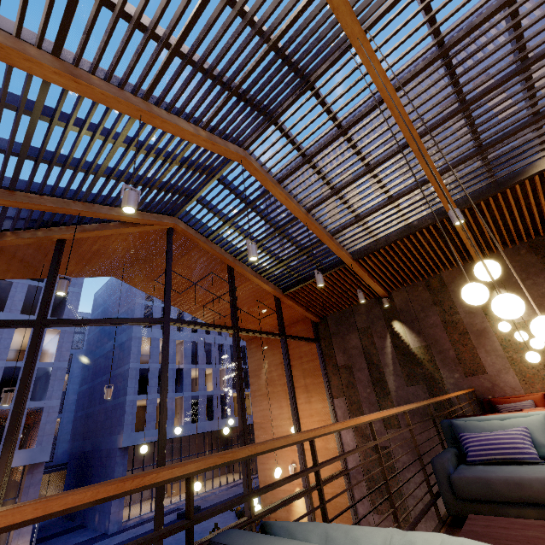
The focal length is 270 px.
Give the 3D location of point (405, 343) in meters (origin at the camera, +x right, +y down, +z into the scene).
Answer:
(3.97, 2.14, 8.16)

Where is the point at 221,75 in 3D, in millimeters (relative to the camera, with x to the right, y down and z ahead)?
(-740, -2869, 3989)

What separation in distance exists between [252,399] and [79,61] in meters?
11.7

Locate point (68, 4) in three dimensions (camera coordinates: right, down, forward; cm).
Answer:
(-206, -270, 276)

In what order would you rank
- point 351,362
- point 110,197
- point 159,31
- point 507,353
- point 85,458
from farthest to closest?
point 85,458 > point 351,362 > point 507,353 > point 110,197 > point 159,31

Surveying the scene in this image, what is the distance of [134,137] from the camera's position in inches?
178

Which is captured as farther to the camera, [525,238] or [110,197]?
[525,238]

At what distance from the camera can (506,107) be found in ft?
15.7

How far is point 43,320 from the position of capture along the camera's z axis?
519cm

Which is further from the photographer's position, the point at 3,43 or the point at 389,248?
the point at 389,248

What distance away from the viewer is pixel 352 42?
3.96 m

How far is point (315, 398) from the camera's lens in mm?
9699

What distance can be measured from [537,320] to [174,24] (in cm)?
466

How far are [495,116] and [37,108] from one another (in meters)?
7.16

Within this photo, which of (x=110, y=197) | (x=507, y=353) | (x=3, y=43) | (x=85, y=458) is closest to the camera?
(x=3, y=43)

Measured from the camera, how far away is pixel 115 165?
495 cm

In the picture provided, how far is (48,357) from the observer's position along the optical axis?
82.4 ft

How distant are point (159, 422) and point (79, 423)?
126ft

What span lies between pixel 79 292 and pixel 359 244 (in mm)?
28741

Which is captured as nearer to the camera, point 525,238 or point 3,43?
point 3,43

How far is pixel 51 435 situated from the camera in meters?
21.3

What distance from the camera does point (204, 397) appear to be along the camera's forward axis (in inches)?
1253

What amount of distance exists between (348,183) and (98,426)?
35.4m
